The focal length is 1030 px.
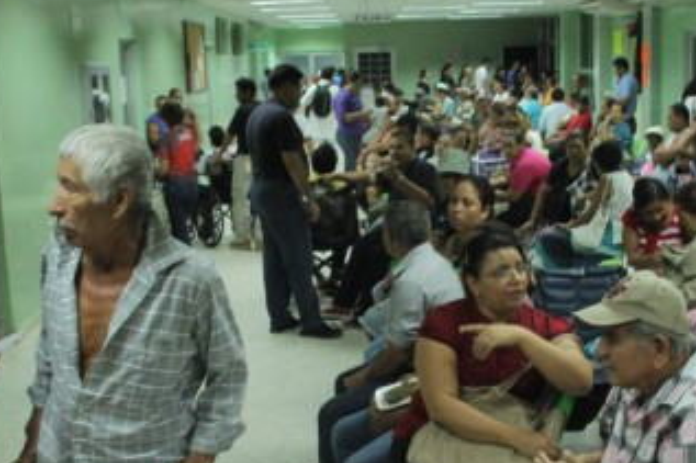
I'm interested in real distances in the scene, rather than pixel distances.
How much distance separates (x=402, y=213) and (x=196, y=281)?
1.88m

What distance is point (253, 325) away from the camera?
7.02 meters

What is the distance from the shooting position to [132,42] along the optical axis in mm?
11053

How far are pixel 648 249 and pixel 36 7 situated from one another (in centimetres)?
482

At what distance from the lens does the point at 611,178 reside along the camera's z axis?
627cm

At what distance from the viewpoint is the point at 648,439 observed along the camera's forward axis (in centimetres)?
219

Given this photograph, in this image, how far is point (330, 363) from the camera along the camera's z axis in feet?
19.9

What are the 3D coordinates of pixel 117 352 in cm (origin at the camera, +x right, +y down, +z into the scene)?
(-46, 24, 205)

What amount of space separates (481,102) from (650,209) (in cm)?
1029

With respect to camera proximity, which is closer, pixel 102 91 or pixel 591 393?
pixel 591 393

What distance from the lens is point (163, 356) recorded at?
2064mm

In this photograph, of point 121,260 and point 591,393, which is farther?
point 591,393

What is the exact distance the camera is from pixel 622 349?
223cm

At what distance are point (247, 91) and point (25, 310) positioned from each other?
11.9ft

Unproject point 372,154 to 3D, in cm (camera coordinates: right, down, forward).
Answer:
(21, -67, 908)

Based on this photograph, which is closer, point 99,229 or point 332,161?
point 99,229

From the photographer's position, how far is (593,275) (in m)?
5.11

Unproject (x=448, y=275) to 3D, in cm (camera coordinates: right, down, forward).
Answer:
(35, 15, 357)

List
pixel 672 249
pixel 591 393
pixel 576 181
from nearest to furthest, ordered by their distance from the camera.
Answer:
pixel 591 393 → pixel 672 249 → pixel 576 181

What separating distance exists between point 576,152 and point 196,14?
9.33 metres

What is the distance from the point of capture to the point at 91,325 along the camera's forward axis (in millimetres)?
2128

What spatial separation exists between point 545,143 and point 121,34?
4.91m

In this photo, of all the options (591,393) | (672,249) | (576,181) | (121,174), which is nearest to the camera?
(121,174)
